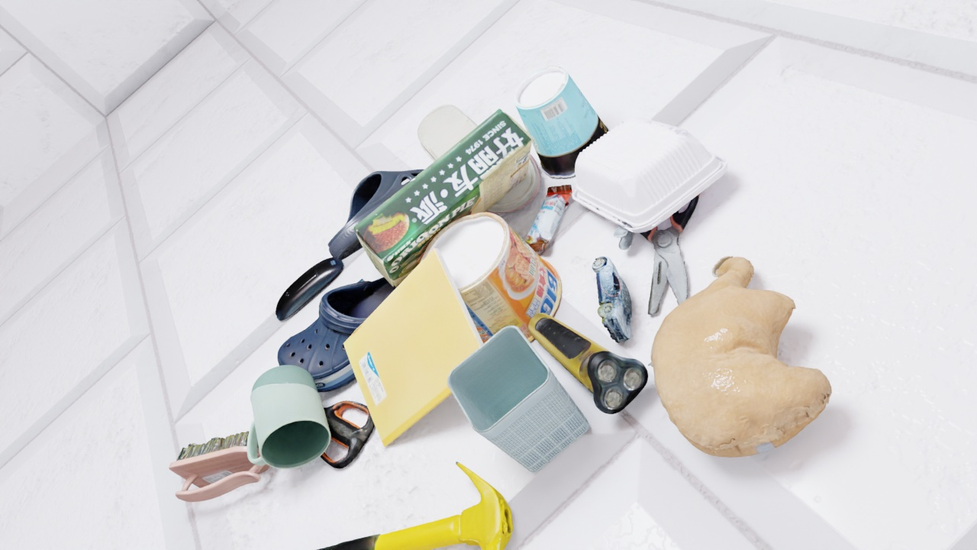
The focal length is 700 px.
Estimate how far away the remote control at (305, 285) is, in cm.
110.4
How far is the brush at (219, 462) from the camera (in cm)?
91.0
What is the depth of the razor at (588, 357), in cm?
73.3
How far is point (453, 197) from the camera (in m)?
0.849
